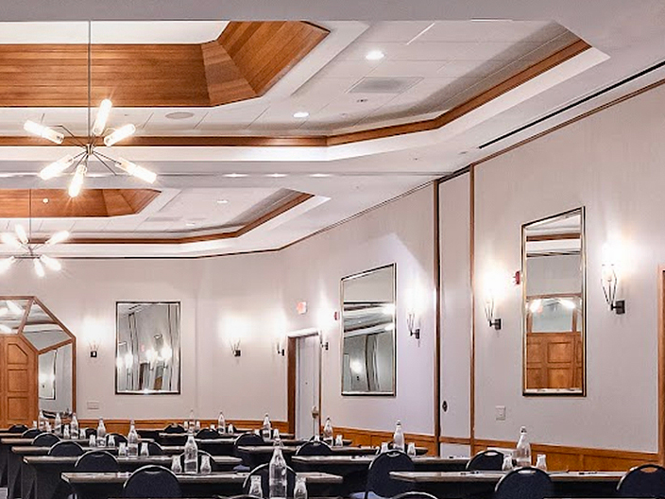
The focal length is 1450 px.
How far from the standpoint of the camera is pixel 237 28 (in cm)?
1249

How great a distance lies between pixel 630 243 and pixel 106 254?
1261 centimetres

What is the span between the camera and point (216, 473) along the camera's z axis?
32.9ft

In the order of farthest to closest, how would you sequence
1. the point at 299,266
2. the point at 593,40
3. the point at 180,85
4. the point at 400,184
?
the point at 299,266, the point at 400,184, the point at 180,85, the point at 593,40

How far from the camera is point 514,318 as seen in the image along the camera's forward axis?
14476mm

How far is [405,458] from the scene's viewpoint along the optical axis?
34.8 feet

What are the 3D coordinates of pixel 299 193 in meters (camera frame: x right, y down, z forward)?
(-0.45, -0.69, 18.45)

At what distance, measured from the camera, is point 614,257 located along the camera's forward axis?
12.6 meters

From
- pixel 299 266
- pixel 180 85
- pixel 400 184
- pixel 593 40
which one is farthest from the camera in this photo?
pixel 299 266

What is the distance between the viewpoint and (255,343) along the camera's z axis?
23916 millimetres

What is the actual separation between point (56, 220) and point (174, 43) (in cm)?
898

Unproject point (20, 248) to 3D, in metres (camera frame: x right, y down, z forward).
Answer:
(-4.72, -0.04, 21.87)

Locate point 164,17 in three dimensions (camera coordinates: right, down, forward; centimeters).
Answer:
(-105, -145, 916)

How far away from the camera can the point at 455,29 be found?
11.0 metres

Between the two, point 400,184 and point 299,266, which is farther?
point 299,266

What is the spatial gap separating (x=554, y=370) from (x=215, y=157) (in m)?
3.84

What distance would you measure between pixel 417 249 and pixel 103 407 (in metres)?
8.24

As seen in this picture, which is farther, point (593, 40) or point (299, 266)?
point (299, 266)

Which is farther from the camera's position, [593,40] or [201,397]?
[201,397]

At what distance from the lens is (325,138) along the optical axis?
15039 millimetres

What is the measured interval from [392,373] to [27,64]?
7.09 meters

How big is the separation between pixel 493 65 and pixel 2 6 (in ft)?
16.4

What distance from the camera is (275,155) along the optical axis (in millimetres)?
14971
